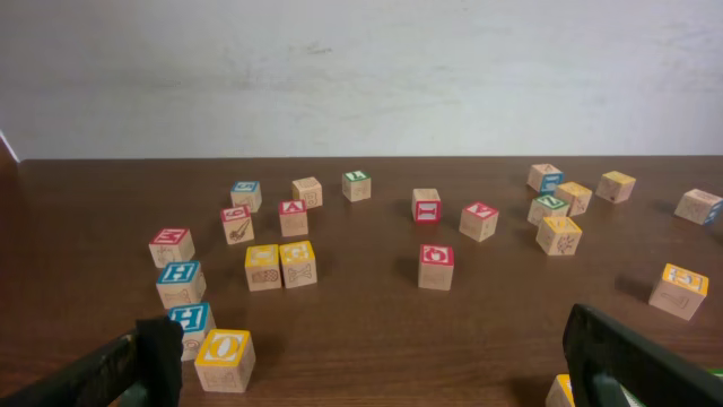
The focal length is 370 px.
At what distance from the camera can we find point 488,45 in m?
0.551

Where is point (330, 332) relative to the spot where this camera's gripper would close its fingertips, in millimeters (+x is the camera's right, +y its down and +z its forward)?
(-25, 73, 209)

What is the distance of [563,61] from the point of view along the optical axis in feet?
1.852

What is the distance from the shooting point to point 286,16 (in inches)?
20.71

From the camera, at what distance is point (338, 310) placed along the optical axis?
328 mm

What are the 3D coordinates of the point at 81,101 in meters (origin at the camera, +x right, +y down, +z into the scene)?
(-0.452, -0.166, 0.585)

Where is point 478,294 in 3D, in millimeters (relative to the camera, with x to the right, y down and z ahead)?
(111, 86, 350)

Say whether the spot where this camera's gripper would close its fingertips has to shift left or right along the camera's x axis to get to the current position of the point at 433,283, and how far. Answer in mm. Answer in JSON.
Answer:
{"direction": "right", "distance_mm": 69}

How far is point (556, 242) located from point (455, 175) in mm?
209

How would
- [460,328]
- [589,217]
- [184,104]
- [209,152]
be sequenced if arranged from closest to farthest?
1. [460,328]
2. [589,217]
3. [184,104]
4. [209,152]

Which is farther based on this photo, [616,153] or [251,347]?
[616,153]

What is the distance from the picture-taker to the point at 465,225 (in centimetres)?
43.1

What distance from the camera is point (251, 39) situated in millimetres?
541

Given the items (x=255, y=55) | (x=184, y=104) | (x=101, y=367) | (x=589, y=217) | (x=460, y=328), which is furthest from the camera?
(x=184, y=104)

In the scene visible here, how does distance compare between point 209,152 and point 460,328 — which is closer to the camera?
point 460,328

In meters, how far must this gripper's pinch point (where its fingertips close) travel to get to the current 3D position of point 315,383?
0.197

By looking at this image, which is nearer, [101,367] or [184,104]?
[101,367]

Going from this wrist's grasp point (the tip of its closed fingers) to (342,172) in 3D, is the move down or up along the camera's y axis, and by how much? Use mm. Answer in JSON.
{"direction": "up", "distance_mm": 84}

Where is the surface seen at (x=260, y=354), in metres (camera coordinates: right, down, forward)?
(-0.080, 0.118, 0.287)

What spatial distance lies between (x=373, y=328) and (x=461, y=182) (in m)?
0.311

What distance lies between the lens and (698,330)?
12.25 inches

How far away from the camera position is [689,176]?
57.3 centimetres

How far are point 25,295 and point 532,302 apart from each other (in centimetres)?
48.2

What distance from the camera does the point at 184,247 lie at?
38.2 cm

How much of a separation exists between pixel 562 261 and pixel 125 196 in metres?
0.573

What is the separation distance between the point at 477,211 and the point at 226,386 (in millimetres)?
306

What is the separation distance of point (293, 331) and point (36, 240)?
35.6 cm
